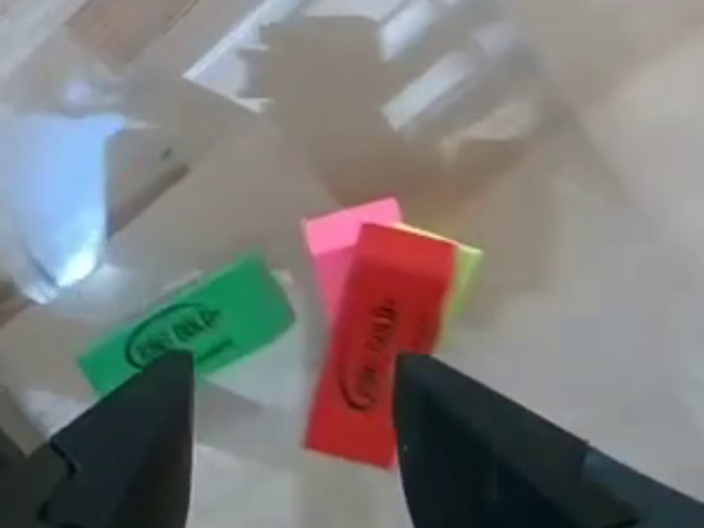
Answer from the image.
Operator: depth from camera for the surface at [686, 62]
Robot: 17.0 centimetres.
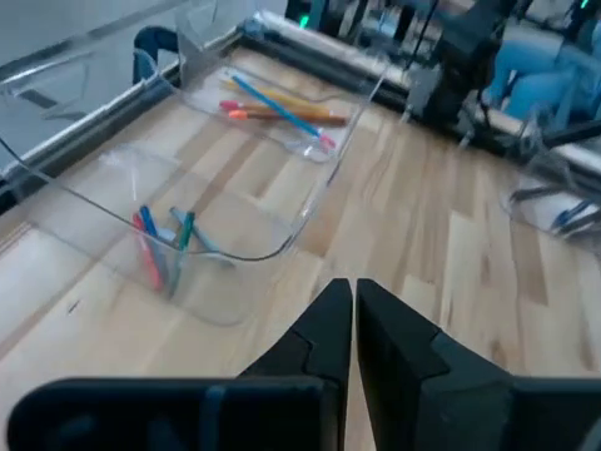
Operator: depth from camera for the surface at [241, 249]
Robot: 40.3 centimetres.
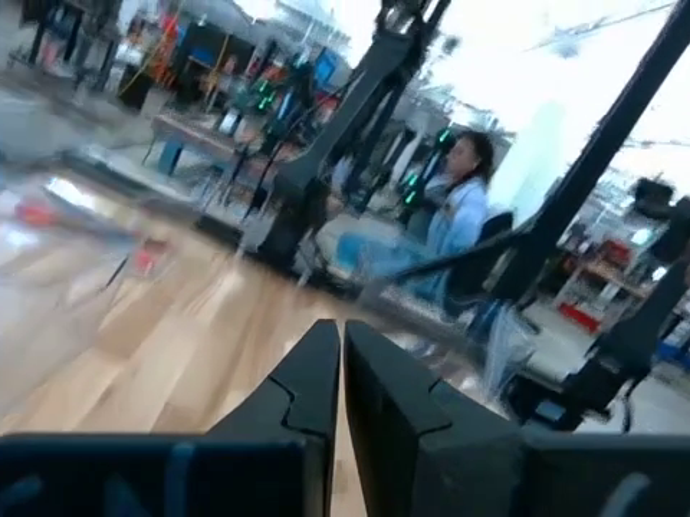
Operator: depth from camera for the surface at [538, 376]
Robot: 83.6 centimetres.
